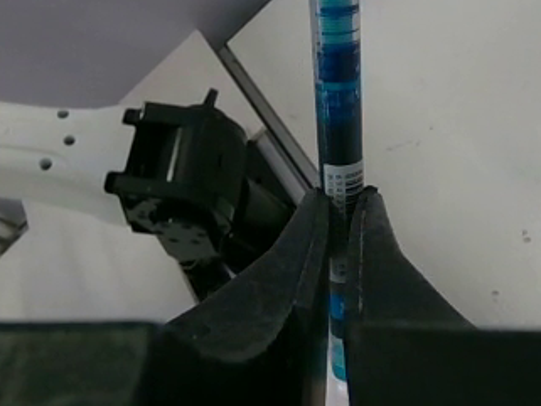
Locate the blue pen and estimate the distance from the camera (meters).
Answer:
[336,48], 0.124 meters

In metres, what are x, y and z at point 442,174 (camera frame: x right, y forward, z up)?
(0.122, 0.459, 0.020)

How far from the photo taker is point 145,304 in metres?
0.589

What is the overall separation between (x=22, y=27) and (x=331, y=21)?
600mm

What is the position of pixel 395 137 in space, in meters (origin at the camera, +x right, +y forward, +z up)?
(0.095, 0.498, 0.050)

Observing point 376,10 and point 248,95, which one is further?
point 248,95

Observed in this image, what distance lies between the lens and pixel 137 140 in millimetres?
425

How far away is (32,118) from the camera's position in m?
0.423

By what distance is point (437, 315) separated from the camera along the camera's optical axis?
81mm

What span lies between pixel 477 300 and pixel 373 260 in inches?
12.92

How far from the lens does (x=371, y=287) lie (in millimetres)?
92

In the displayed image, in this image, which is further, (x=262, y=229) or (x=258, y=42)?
(x=258, y=42)

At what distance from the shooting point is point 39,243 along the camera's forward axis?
72.4 cm

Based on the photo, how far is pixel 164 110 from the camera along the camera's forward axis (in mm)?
428

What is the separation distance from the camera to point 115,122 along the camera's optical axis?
0.427 m

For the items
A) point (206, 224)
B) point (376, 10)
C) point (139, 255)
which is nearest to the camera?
point (206, 224)

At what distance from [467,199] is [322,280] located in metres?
0.359

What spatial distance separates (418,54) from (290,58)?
0.141 meters
